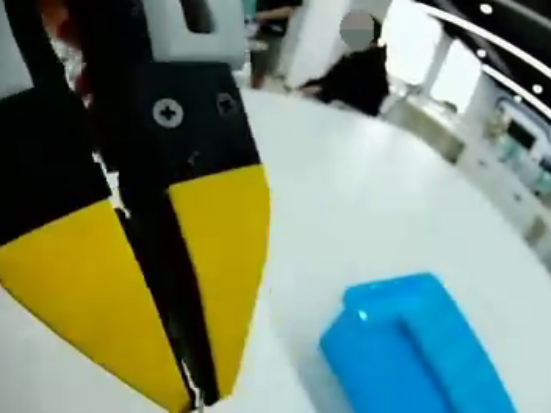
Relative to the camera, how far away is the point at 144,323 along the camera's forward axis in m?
0.057

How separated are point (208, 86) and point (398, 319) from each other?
273mm

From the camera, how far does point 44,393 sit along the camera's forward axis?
0.126m

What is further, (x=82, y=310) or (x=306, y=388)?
(x=306, y=388)

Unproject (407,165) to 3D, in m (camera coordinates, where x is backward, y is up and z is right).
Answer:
(-0.726, 0.107, 0.307)

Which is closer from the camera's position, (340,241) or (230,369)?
(230,369)

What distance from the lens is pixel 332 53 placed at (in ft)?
11.144

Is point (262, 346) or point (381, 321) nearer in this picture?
point (262, 346)

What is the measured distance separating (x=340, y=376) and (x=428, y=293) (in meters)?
0.113

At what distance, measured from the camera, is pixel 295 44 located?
3737 millimetres

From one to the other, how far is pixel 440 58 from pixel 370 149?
16.629 feet

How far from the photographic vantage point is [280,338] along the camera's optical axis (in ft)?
0.722

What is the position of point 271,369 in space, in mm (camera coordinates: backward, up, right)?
(-197, -105, 1)

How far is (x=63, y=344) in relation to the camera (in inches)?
6.06

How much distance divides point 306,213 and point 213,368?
0.309 meters

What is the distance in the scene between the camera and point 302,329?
235mm

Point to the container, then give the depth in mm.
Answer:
[421,395], 220 mm

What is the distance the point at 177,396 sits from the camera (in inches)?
2.43
